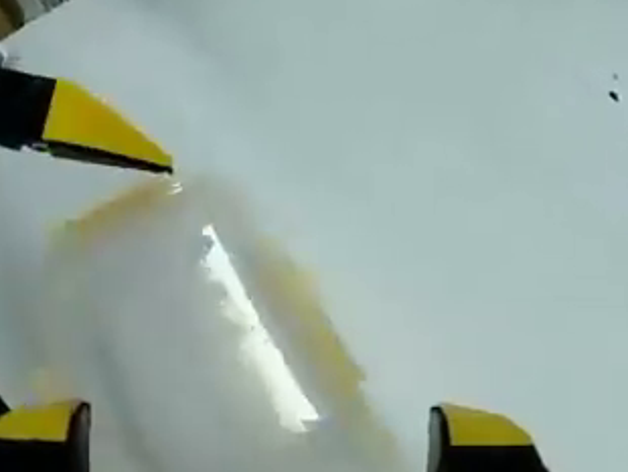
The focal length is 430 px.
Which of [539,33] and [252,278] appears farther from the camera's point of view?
[539,33]

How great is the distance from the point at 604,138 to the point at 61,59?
498 mm

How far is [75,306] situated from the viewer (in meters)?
0.227

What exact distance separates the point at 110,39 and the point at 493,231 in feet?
1.231

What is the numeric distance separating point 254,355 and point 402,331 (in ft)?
0.257

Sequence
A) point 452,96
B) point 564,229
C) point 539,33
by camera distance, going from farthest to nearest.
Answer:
point 539,33
point 452,96
point 564,229

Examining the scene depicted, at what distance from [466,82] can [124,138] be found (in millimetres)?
271

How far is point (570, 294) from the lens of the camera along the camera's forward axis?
224 millimetres

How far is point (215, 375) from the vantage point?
21.0 centimetres

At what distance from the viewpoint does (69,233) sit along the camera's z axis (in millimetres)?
250

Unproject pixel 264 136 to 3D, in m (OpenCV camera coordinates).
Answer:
(-0.033, -0.067, 0.282)

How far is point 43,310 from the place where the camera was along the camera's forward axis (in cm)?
22.5

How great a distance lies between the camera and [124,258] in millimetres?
242

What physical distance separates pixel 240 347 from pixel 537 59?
1.102 feet

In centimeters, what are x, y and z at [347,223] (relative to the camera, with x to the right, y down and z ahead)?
(2.0, -0.7, 25.0)

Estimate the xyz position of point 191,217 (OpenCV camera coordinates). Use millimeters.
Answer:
(-75, -11, 253)

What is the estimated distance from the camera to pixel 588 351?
0.207 m

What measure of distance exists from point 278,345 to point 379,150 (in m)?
0.140

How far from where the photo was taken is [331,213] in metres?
0.253

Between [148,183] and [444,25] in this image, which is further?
[444,25]

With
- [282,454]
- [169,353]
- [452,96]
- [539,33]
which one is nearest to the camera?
[282,454]

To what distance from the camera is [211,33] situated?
1.123 feet

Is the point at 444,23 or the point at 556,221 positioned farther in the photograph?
the point at 444,23
